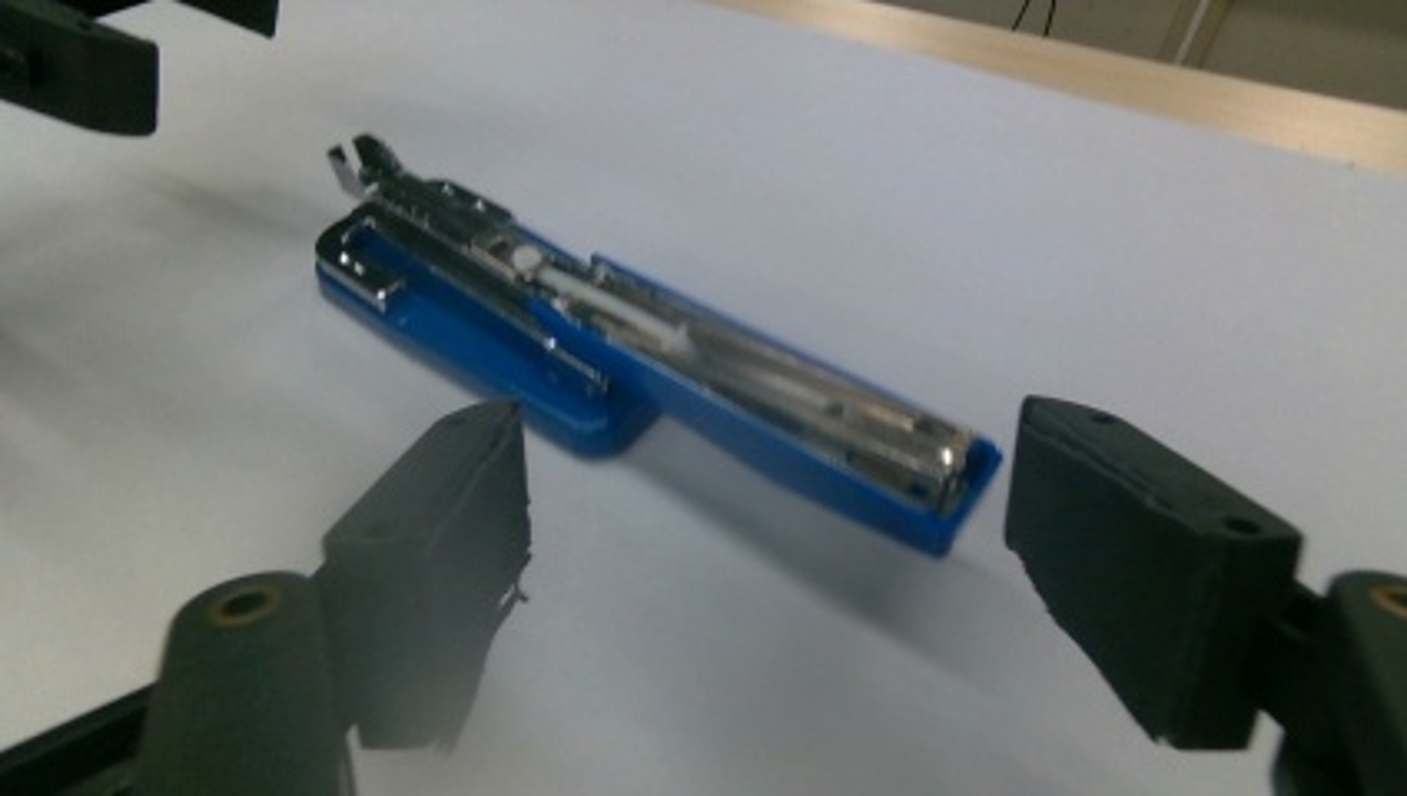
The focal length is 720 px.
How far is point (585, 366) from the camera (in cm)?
18.2
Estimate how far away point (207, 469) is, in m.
0.190
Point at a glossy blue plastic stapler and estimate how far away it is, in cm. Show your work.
Location: (545, 323)
Opposite edges: (591, 456), (672, 293)
Size in pixels = sqrt((672 - 591)^2 + (456 - 293)^2) = 182 px
Actual size: about 4.6 cm
Depth = focal length * actual size / size in pixels = 720 * 4.6 / 182 = 18.2 cm
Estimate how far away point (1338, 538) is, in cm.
16.1
